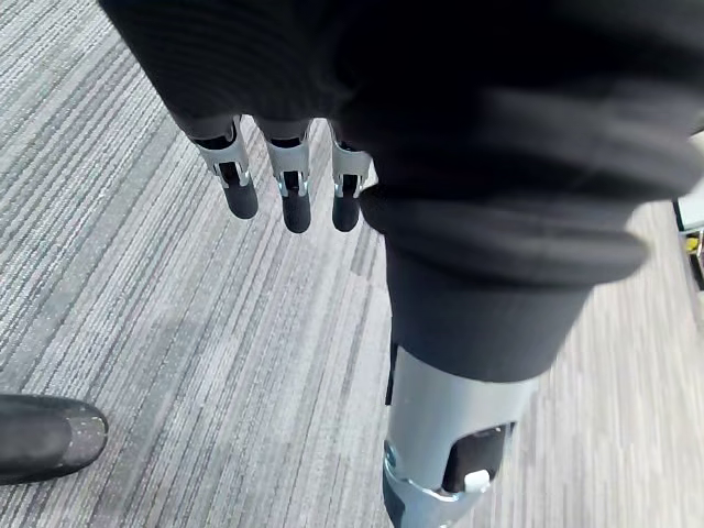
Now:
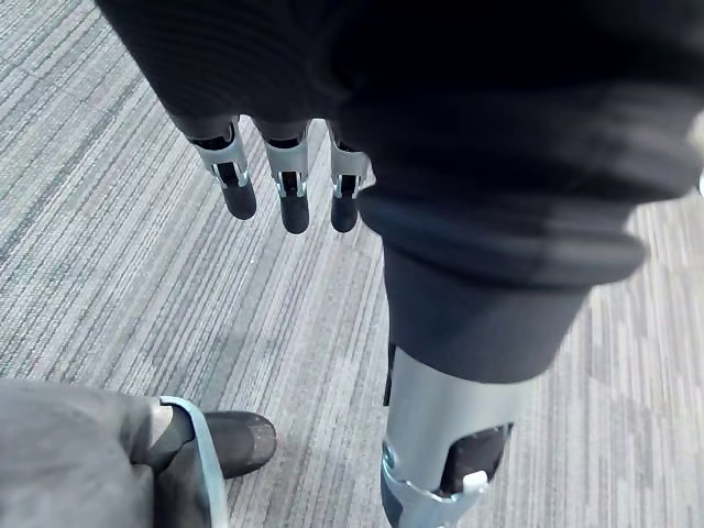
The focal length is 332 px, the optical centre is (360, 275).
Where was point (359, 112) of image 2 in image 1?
on the gripper
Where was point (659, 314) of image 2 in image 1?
hidden
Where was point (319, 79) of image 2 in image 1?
on the gripper
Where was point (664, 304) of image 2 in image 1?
hidden
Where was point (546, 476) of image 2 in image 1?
hidden
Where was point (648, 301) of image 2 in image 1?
hidden
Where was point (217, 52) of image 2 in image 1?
on the gripper
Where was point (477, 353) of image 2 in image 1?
on the gripper
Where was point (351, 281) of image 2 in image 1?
[234, 231]
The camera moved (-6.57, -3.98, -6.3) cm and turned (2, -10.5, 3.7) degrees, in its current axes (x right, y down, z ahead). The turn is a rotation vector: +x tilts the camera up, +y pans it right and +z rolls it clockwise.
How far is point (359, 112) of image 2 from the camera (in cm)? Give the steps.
In image 1: it moves with the camera, so can't triangulate
Depth ≈ 6.2 cm
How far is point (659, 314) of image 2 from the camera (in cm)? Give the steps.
In image 1: hidden, so can't triangulate
Depth ≈ 82.9 cm
